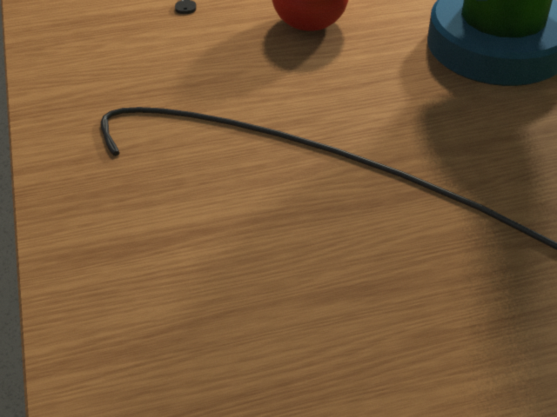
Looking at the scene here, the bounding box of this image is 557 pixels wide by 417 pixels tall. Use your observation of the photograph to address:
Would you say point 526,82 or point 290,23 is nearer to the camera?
point 526,82

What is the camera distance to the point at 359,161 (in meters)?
0.639

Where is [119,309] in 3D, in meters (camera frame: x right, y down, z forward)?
(-0.106, 0.067, 0.533)

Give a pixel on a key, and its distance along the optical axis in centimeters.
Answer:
(185, 7), 81.0 centimeters

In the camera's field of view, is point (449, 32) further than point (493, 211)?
Yes

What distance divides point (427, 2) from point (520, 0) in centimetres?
15.3

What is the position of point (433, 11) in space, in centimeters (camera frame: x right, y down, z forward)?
(14.4, -18.3, 74.6)

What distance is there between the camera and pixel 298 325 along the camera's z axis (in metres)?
0.524

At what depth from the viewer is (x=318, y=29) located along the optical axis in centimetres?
76.9

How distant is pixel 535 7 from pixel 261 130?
0.262 m

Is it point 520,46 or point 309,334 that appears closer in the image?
point 309,334

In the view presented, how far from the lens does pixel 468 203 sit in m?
0.602

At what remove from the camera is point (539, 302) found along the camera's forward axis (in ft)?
1.762

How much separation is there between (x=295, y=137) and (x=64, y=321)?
0.794 ft

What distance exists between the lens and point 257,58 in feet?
2.460

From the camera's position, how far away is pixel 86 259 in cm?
56.6

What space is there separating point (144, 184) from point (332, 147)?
0.154m

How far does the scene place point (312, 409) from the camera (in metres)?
0.478
